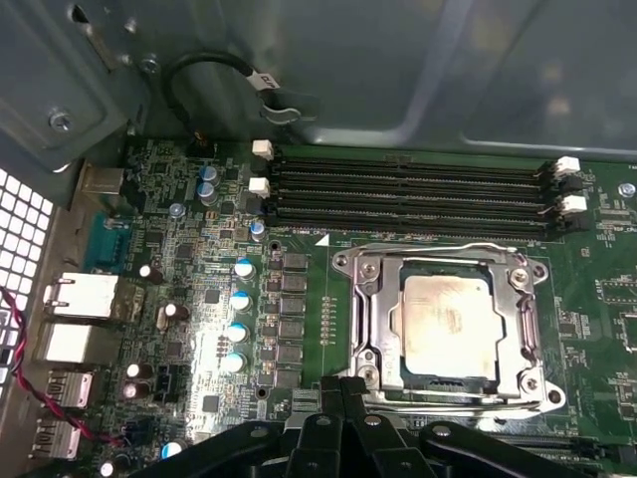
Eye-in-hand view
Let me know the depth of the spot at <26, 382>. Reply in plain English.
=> Estimated at 12.4 cm.
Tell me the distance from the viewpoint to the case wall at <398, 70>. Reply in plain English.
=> Maybe 16.1 cm.
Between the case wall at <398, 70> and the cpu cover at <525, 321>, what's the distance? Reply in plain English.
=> Estimated: 12.2 cm.
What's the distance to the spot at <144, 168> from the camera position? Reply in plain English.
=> The depth is 20.2 cm.
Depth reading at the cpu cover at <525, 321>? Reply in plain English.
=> 17.5 cm from the camera.
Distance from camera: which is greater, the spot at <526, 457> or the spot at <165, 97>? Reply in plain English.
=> The spot at <165, 97> is the farther one.
